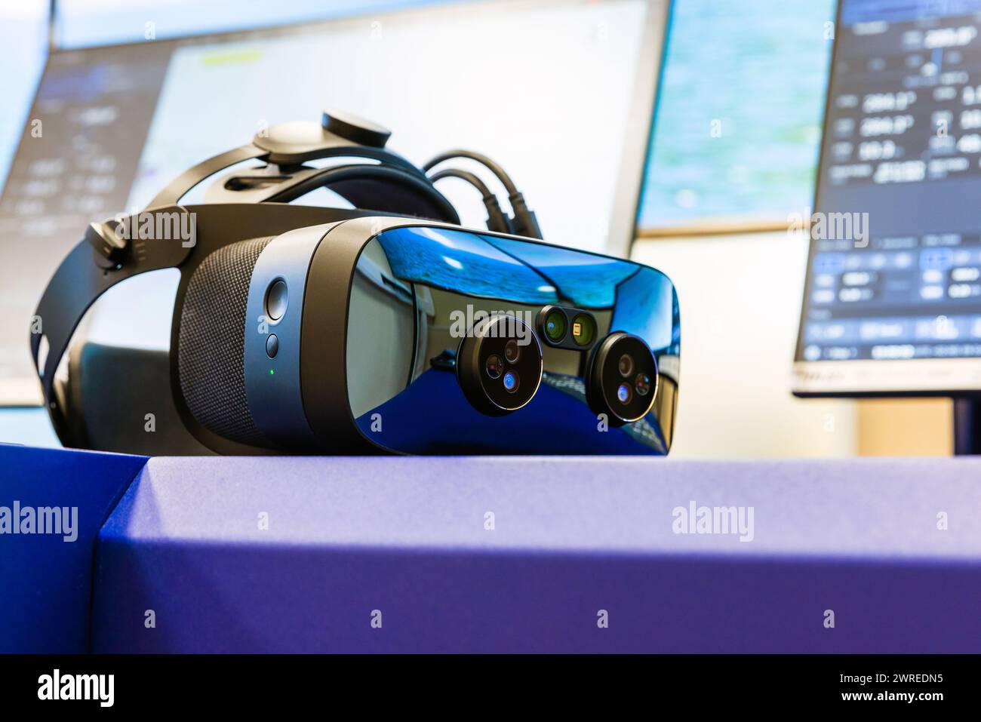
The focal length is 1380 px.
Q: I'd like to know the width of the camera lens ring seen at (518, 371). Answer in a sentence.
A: To fit around the camera lens ring seen at (518, 371), the fingers should spread 4.3 centimetres.
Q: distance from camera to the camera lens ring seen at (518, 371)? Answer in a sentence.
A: Relative to the camera, the camera lens ring seen at (518, 371) sits at a depth of 58.8 centimetres.
